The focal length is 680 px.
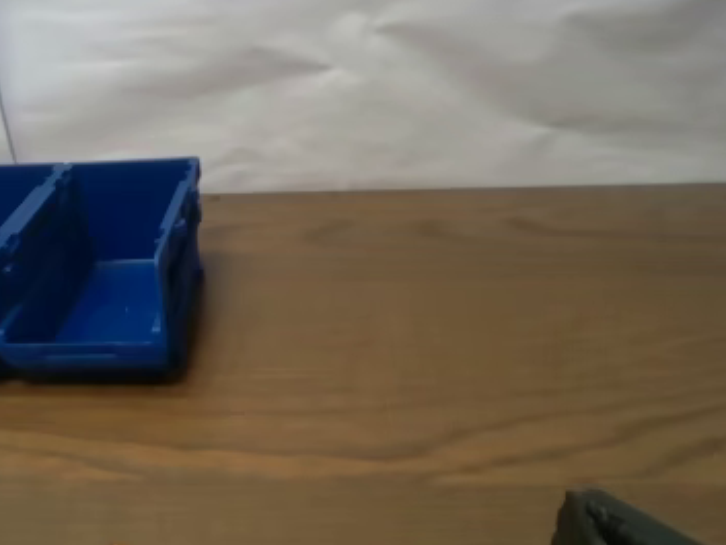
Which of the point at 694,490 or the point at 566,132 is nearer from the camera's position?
the point at 694,490

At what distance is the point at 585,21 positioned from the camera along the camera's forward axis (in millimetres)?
555

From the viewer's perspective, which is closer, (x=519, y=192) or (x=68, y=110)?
(x=68, y=110)

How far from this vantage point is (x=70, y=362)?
1.146 feet

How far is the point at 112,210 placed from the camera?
46.9 centimetres

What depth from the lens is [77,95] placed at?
0.54 meters

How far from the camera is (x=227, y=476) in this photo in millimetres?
320

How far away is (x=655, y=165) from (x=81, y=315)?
0.49 m

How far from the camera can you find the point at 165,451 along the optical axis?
1.084ft

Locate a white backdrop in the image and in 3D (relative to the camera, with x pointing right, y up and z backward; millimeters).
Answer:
(420,31), at (42, 188, -544)

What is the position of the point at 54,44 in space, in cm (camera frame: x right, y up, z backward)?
(-25.2, 18.8, -52.1)

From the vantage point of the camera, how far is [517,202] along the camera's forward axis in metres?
0.61

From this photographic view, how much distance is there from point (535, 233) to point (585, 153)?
104mm

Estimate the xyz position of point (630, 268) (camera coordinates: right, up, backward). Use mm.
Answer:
(184, 3, -511)

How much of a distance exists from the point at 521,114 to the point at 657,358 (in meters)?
0.25

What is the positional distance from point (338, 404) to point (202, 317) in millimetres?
121

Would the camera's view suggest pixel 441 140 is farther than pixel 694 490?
Yes

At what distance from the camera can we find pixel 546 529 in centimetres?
30.7
